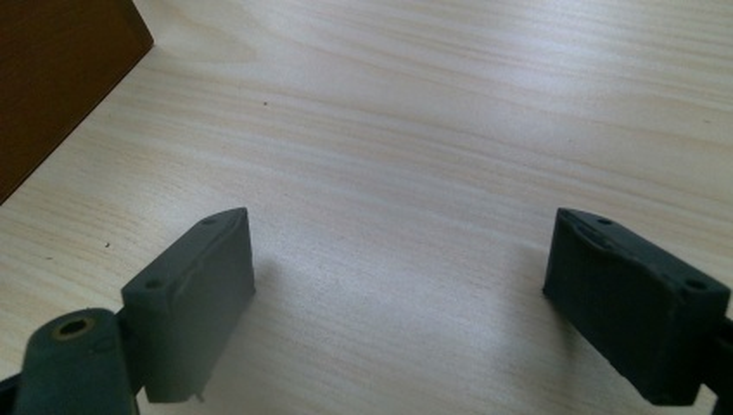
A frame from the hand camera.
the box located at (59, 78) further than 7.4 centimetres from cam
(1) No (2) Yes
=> 2
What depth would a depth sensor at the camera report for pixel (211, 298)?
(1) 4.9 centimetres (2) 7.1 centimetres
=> 2
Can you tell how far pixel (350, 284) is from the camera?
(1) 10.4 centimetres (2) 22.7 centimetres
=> 1
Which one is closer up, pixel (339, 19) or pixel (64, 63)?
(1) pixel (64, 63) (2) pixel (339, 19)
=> 1
